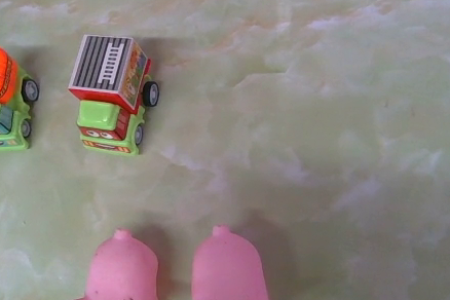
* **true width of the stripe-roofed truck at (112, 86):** 4.5 cm
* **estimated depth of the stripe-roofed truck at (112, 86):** 17.7 cm
